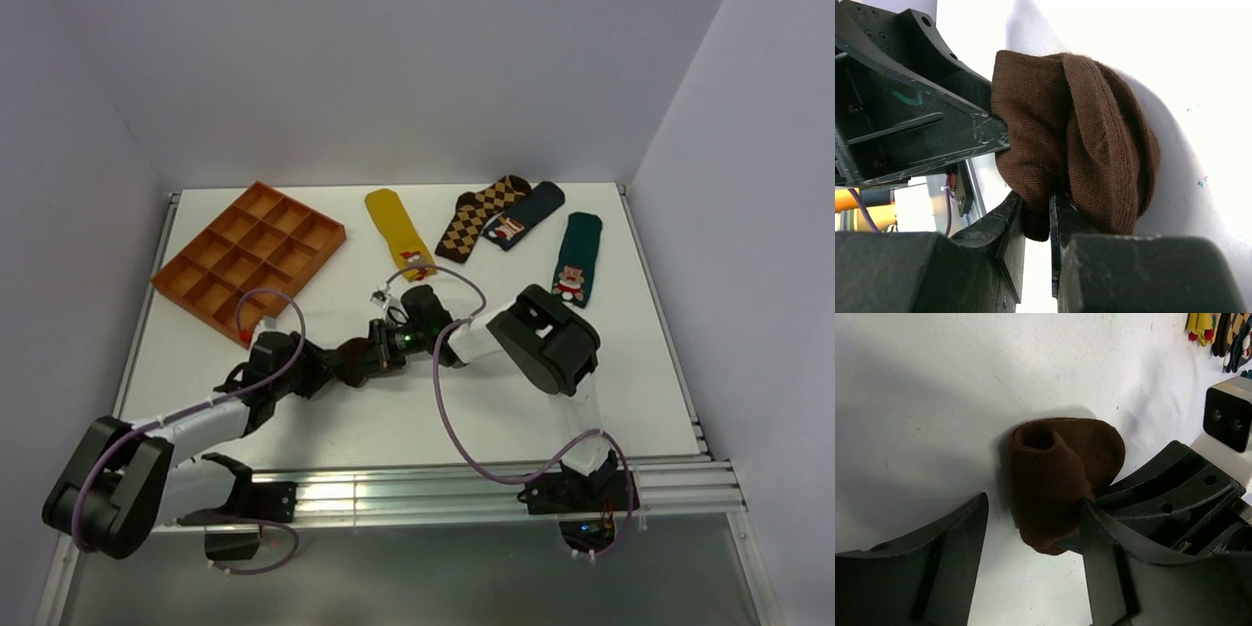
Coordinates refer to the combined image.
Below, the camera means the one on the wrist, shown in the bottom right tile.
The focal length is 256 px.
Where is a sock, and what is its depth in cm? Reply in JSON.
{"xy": [1053, 473], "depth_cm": 14.3}
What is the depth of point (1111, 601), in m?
0.077
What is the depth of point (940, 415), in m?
0.117
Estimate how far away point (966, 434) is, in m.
0.129
